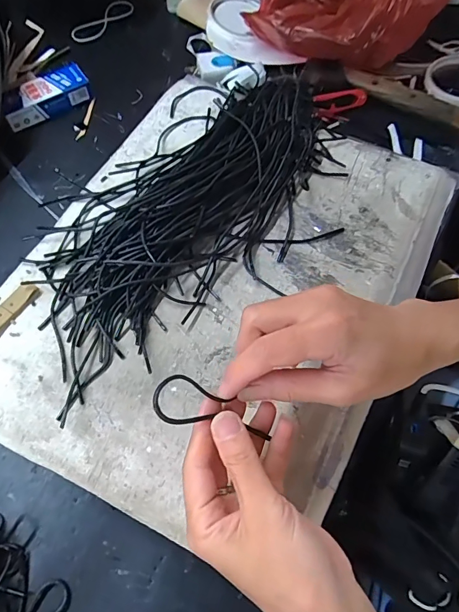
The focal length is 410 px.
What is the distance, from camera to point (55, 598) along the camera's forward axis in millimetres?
267

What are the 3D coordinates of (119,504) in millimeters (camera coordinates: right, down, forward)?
(-75, 134, 272)

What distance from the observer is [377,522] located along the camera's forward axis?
359 mm

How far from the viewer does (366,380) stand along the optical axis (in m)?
0.229

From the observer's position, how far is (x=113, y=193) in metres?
0.386

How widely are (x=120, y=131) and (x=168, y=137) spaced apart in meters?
0.079

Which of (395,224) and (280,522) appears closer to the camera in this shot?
(280,522)

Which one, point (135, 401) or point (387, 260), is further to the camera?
point (387, 260)

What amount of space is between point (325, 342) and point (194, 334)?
140 millimetres

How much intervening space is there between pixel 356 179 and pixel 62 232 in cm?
28.1

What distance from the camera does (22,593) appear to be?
266 millimetres

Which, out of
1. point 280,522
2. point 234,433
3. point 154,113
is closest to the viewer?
point 280,522

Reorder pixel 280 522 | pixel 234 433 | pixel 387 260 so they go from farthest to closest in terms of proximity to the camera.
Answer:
pixel 387 260
pixel 234 433
pixel 280 522

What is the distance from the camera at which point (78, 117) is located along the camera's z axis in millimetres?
479

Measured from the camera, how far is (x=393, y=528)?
34.3 cm

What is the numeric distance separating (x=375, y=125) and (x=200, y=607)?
18.94 inches

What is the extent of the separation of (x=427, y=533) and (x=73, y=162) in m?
0.478

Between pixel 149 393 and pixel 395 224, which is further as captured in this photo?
pixel 395 224

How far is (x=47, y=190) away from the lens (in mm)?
426

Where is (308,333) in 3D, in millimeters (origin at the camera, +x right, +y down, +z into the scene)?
(41, 15, 217)

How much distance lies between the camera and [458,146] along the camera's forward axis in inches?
18.09

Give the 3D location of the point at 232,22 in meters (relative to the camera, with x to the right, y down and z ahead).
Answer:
(0.002, -0.354, 0.520)

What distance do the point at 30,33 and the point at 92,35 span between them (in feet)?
0.253
